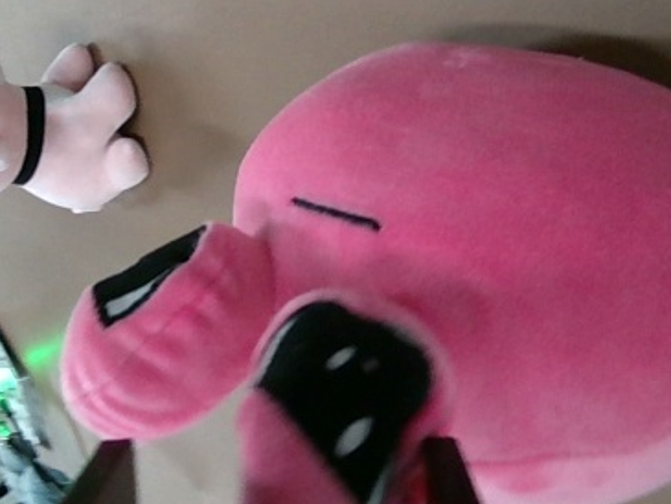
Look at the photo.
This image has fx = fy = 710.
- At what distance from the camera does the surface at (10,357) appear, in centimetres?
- 114.6 cm
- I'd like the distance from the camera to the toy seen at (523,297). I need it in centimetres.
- 16.3 cm
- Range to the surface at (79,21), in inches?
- 20.9 in
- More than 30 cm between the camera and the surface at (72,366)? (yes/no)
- No
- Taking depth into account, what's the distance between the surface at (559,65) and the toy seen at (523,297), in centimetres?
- 7.9 cm
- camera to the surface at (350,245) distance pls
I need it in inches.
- 6.9 in
